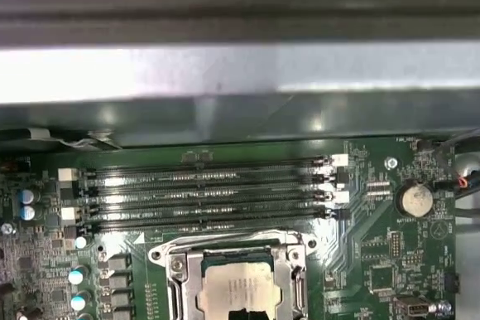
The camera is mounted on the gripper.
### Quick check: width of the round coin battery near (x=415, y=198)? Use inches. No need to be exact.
About 1 in.

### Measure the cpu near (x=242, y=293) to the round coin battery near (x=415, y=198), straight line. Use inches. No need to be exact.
About 5 in.

